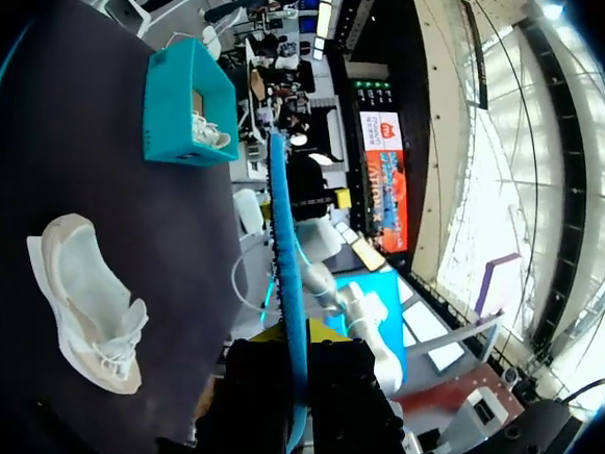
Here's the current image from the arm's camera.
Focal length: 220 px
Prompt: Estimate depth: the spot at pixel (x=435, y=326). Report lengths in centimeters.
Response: ~289.8 centimeters

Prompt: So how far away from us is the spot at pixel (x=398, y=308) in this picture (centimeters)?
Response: ~162.6 centimeters

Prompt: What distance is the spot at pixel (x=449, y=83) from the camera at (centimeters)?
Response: ~365.8 centimeters

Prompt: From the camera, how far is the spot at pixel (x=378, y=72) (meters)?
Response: ~5.755 meters

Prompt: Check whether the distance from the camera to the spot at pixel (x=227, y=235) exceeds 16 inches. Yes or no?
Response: yes

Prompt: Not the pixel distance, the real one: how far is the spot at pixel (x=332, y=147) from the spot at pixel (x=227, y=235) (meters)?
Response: ~6.369 meters

